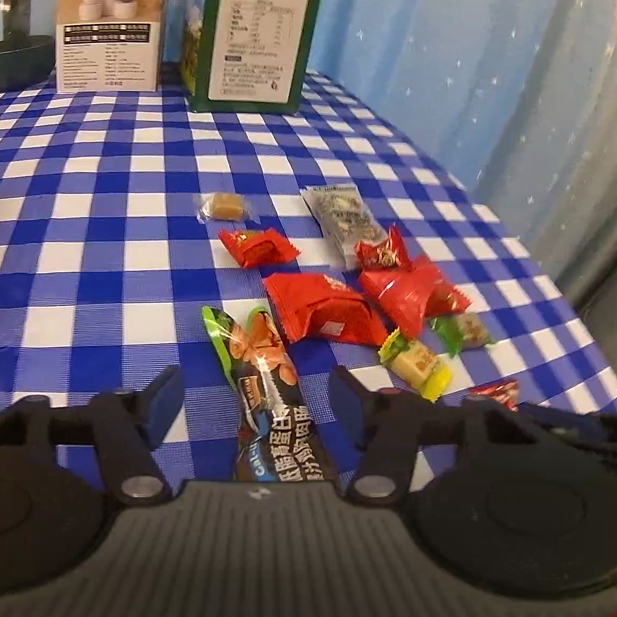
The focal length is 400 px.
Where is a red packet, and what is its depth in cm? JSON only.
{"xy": [318, 306], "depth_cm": 20.3}
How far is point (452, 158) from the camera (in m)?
0.833
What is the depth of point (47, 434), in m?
0.072
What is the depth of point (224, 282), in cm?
23.7
